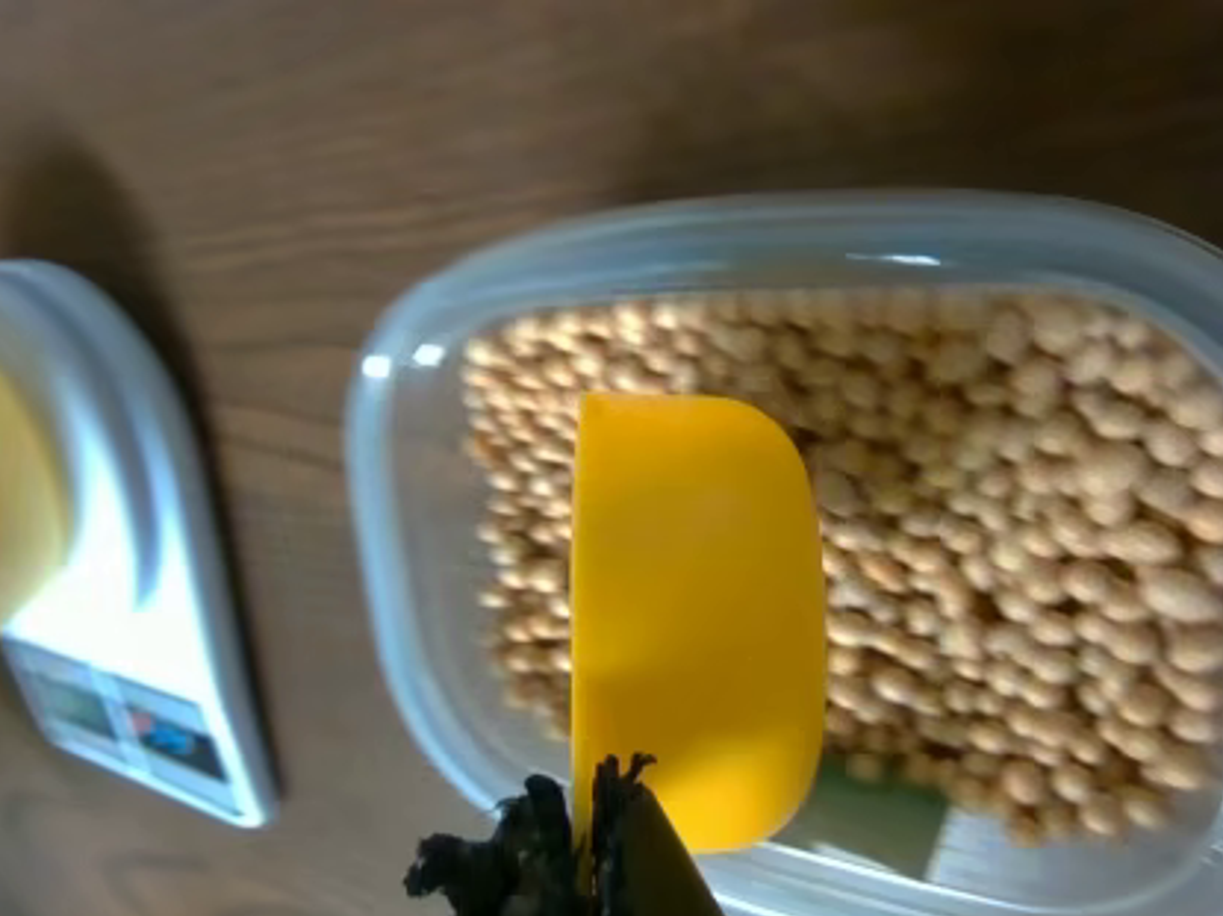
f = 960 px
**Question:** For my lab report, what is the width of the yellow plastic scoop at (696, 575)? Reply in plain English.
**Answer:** The yellow plastic scoop at (696, 575) has a width of 3.2 cm.

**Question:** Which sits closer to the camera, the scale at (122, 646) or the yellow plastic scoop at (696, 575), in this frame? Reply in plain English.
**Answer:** Of the scale at (122, 646) and the yellow plastic scoop at (696, 575), the shallower in depth is the yellow plastic scoop.

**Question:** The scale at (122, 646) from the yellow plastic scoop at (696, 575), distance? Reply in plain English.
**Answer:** As the crow flies, the scale at (122, 646) to the yellow plastic scoop at (696, 575) is 31.8 cm.

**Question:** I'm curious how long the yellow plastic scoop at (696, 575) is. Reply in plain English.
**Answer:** The longest visible dimension of the yellow plastic scoop at (696, 575) is 5.8 cm.

